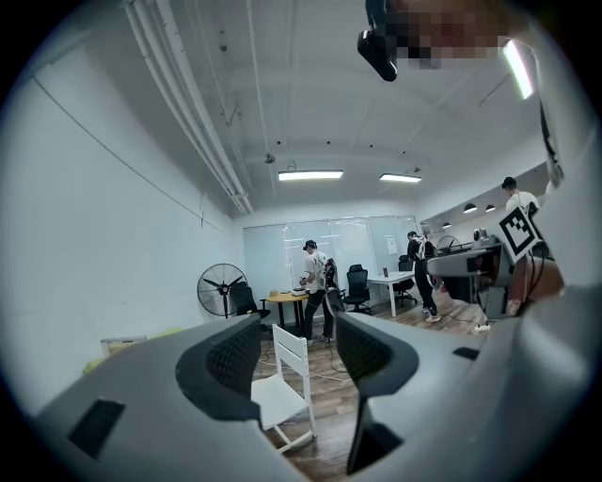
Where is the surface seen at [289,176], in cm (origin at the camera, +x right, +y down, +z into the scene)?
(-22.3, -122.0, 251.7)

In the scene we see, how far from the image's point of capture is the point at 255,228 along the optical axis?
140.29 inches

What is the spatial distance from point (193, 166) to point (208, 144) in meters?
0.712

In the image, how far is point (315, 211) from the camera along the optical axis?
3.758m

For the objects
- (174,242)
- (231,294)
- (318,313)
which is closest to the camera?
(174,242)

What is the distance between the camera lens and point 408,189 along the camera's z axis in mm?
4259

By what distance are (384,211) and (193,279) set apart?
487.4cm

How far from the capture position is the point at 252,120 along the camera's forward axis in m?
2.128

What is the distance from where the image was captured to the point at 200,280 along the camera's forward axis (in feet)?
5.737

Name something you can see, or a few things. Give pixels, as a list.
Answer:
- chair [282,385]

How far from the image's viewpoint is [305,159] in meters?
3.093

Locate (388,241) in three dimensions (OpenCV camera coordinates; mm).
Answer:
(2523, 0, 3752)

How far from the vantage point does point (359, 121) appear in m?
2.313

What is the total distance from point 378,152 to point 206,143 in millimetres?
3800

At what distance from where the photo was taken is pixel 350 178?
13.066 ft

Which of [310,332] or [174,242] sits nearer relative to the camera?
[174,242]

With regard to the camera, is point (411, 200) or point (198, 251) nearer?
point (198, 251)

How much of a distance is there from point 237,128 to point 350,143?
8.290 ft
